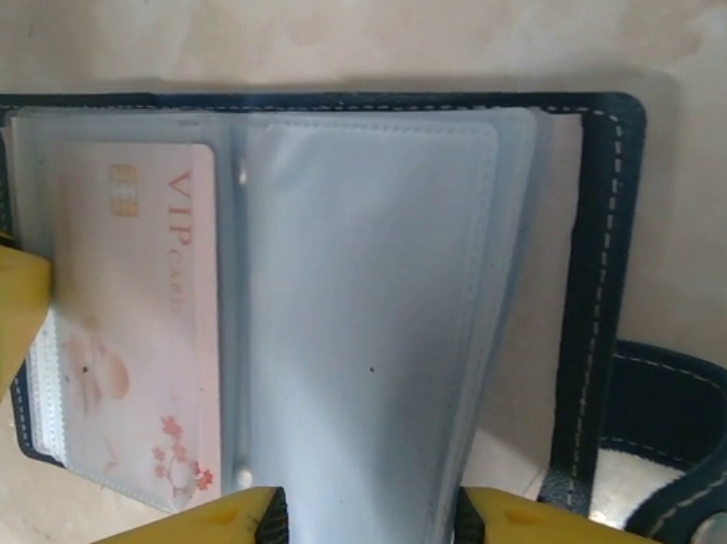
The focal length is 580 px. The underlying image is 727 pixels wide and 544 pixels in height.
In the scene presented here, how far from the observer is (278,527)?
9.1 centimetres

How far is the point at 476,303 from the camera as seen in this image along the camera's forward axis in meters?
0.10

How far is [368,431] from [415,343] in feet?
0.07

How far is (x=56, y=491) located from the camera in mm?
178

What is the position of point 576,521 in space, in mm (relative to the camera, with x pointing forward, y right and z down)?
(75, 28, 33)

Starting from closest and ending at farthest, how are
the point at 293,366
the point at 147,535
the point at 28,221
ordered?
the point at 147,535
the point at 293,366
the point at 28,221

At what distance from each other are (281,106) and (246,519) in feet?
0.26

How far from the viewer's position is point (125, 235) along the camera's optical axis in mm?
131

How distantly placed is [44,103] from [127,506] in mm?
113

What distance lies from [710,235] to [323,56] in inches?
3.10

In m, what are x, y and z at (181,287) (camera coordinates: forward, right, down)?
(0.126, -0.040, 0.003)

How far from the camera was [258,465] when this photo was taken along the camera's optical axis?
0.428ft

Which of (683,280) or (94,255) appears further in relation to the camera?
(94,255)

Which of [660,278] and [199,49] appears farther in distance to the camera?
[199,49]

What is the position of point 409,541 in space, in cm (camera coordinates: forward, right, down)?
(11.0, 0.9, 5.2)

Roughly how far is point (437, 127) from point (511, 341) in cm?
4.1

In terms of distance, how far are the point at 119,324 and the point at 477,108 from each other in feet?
0.31

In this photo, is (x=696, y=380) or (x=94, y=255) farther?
(x=94, y=255)

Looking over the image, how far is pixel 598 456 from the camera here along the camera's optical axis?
4.16 inches

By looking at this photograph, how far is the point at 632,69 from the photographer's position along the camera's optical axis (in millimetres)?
96

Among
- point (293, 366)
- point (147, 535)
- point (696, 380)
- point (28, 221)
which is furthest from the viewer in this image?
point (28, 221)

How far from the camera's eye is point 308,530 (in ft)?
0.42

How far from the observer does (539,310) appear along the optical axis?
0.10 m
